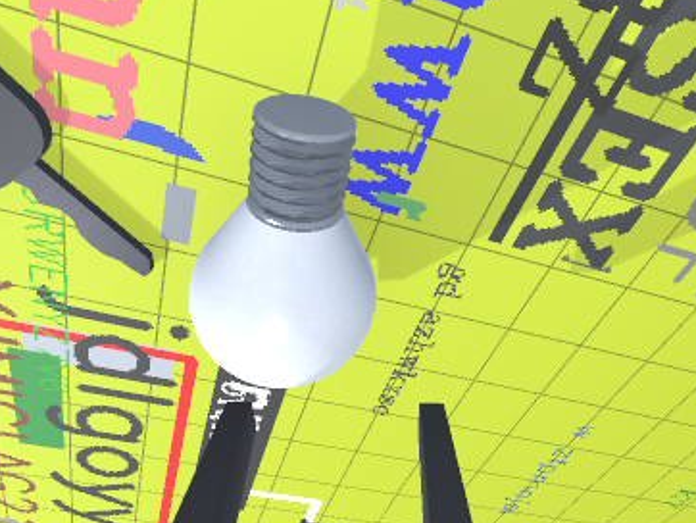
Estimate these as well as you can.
The range from the camera to the point at (589, 22) is 0.088 m.
From the camera, the point at (35, 337) is more distant than the point at (679, 141) by 0.039 m.
The z-distance from the camera to the point at (70, 227) is 0.119 m.
In this image, the depth of the bulb seen at (287, 254) is roughly 0.086 m.
Looking at the point at (556, 383) and the point at (670, 22), the one further back is the point at (556, 383).
In this image, the depth of the point at (8, 500) is roughly 0.192 m.
